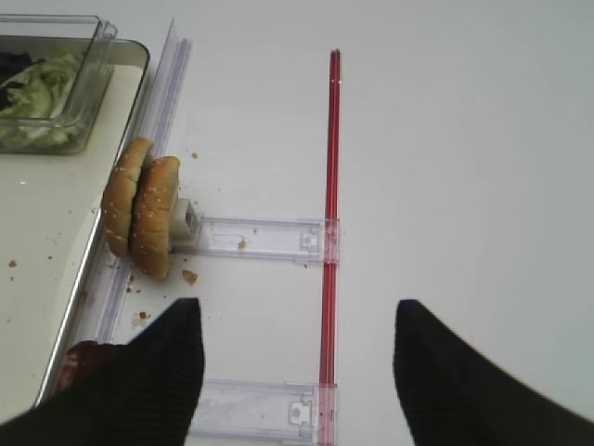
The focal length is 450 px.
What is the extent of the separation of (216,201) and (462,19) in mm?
354

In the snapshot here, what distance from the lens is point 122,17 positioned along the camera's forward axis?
514 millimetres

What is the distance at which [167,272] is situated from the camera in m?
0.359

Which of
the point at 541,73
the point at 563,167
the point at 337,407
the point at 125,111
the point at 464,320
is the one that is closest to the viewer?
the point at 337,407

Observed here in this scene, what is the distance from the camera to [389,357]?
328mm

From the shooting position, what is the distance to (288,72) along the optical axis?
0.474 metres

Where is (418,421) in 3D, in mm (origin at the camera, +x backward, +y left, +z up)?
(-101, -26, -47)

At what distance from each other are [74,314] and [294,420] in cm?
17.5

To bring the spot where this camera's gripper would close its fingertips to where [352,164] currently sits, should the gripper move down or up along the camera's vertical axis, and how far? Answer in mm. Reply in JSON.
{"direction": "up", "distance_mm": 73}

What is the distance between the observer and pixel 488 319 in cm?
34.4

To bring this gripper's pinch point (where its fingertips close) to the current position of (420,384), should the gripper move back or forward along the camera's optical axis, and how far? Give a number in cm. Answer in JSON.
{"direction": "back", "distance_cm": 2.1}

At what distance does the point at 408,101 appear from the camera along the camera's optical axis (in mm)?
455

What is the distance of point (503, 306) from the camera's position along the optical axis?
0.349 m

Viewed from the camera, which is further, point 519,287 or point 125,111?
point 125,111

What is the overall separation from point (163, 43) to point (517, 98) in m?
0.373

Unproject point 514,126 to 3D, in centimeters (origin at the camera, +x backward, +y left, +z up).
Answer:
(-44.0, -20.7, 7.9)

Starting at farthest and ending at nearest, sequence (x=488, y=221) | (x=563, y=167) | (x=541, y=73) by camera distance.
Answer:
(x=541, y=73), (x=563, y=167), (x=488, y=221)

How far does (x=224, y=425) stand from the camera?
0.304 meters

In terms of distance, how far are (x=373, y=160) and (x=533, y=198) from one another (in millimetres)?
142

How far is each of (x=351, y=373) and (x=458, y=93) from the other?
0.300 metres

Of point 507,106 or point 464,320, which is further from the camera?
point 507,106

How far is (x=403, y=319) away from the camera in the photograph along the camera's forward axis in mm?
109

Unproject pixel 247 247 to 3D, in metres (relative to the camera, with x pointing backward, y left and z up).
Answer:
(-0.371, 0.043, -0.032)

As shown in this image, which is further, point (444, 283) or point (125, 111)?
point (125, 111)

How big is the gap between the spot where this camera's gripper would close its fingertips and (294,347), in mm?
222

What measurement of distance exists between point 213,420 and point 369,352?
4.63 inches

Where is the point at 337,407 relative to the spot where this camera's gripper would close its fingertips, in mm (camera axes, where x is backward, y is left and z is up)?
(-191, -26, -102)
